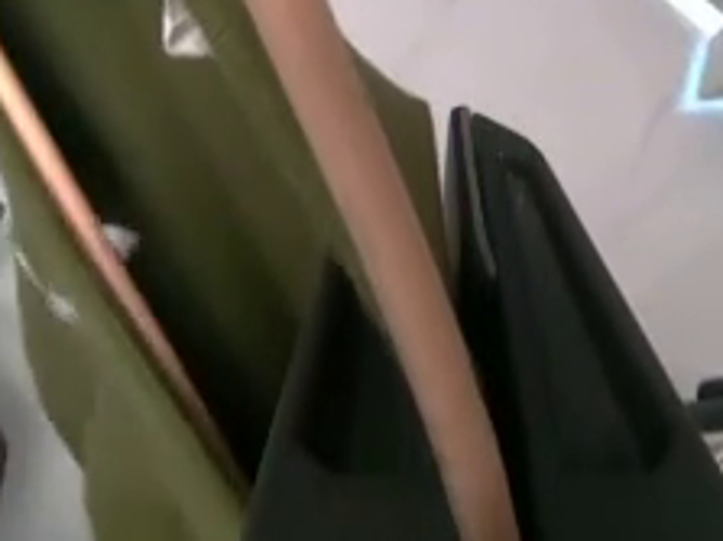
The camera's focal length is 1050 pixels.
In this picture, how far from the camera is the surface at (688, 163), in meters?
1.392 meters.

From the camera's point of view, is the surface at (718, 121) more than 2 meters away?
No.

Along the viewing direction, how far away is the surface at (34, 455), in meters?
1.031 meters.

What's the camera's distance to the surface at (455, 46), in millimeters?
1307 millimeters.

